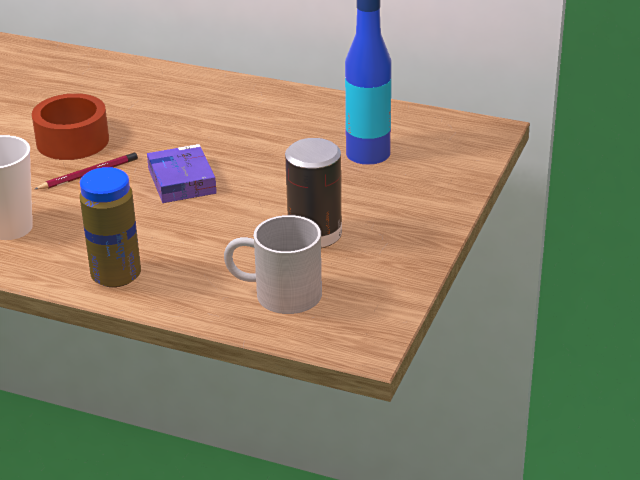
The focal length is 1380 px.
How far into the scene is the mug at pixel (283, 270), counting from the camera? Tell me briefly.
The range from the camera to the mug at pixel (283, 270) is 1.53 meters.
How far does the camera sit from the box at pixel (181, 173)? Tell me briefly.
Measured from the camera, the box at pixel (181, 173) is 1.77 meters away.
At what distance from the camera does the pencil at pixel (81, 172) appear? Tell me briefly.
From where the picture was taken, the pencil at pixel (81, 172) is about 1.81 meters away.
